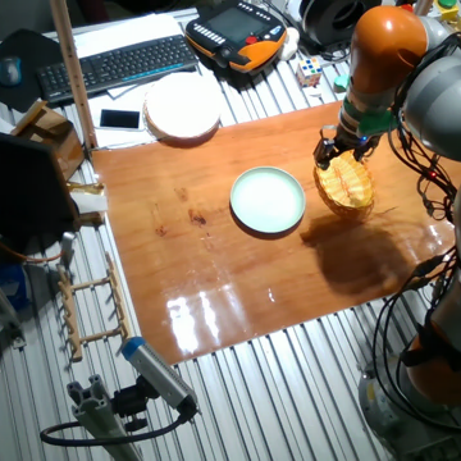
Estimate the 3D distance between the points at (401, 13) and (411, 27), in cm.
3.0
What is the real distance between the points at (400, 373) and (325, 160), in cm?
49.4
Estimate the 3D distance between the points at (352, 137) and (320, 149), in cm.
8.2
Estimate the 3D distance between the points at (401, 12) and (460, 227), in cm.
41.1
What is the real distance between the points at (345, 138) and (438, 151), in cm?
36.1
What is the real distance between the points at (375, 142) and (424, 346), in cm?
50.8
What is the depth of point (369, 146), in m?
1.304
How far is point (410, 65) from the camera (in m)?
0.977
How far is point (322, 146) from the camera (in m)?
1.243
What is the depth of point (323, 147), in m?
1.239
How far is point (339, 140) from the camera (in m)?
1.229
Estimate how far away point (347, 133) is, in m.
1.194
